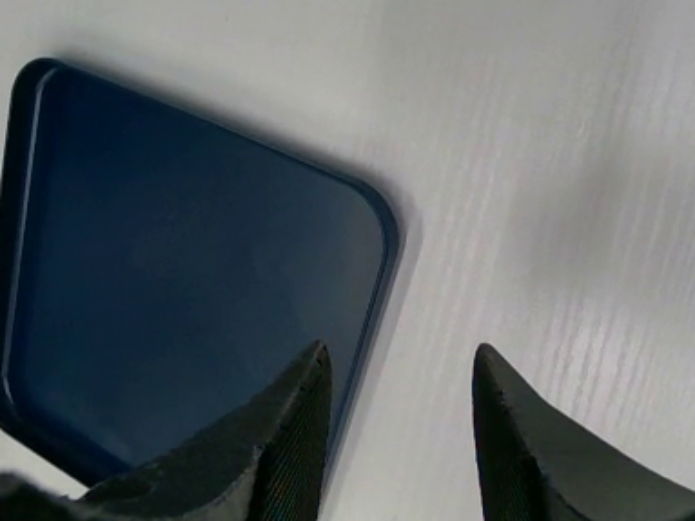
Would shoving the lid leftward bring it closer to the middle of the picture?
Answer:
no
Measuring x from the photo's centre, increasing to the right, is the lid's horizontal error positive or negative?
Answer:
negative
